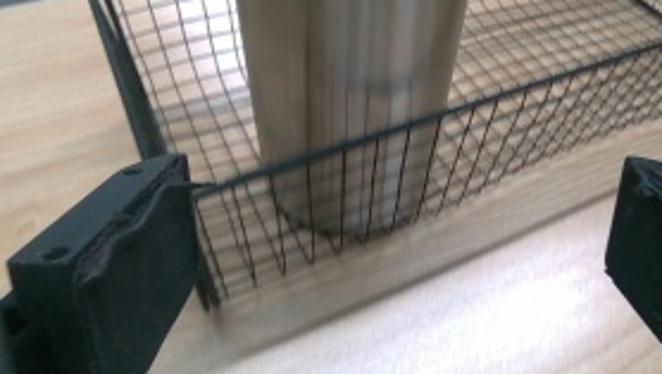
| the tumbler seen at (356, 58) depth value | 16.9 cm. |
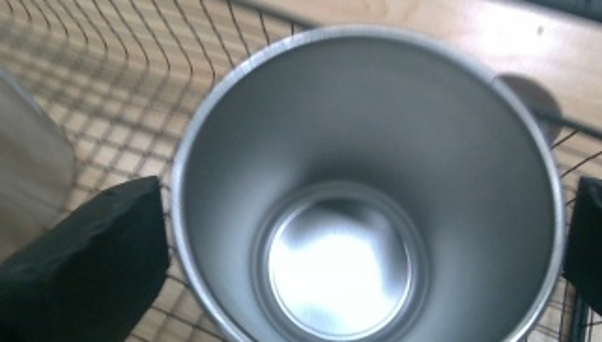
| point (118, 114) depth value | 22.0 cm. |
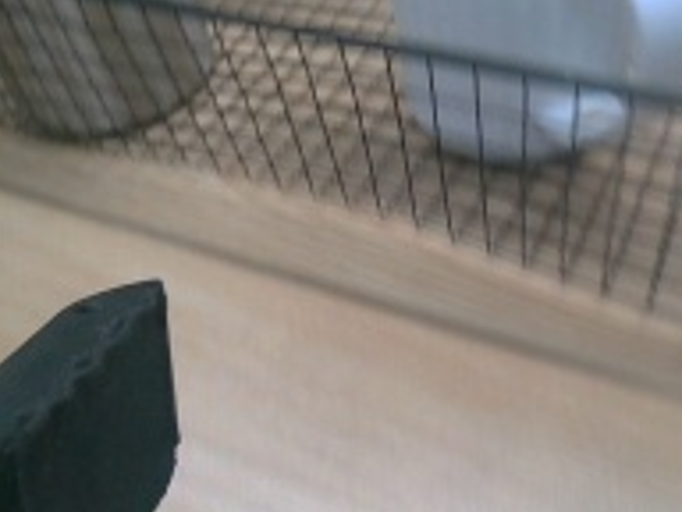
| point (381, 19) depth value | 35.2 cm. |
